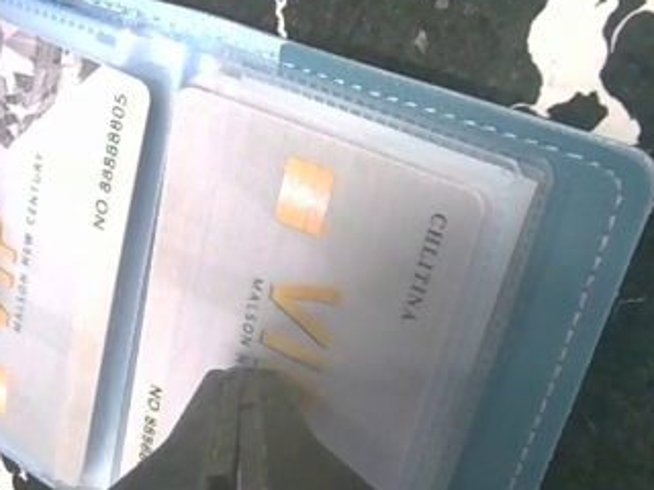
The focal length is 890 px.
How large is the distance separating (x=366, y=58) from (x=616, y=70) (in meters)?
0.036

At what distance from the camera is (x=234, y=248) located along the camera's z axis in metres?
0.147

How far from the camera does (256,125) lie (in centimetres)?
14.0

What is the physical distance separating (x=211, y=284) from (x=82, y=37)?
49 mm

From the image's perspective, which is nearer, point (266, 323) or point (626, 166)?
point (626, 166)

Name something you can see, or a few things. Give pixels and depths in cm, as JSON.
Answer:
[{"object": "open teal-blue folding card holder", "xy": [587, 288], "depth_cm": 12.9}]

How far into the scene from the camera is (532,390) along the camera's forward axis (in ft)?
0.446

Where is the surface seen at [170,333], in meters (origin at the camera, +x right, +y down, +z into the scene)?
(-0.028, 0.016, 0.157)

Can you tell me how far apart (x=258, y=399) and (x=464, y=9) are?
6.3 centimetres

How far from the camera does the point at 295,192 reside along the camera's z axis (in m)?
0.140

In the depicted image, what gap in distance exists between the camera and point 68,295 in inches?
6.47

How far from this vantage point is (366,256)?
0.137m

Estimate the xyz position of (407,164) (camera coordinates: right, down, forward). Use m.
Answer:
(0.011, -0.012, 0.131)

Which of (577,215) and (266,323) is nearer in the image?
(577,215)

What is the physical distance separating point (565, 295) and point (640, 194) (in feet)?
0.058

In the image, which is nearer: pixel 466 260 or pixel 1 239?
pixel 466 260

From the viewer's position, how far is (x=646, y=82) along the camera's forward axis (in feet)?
0.395

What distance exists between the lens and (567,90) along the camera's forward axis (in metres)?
0.125
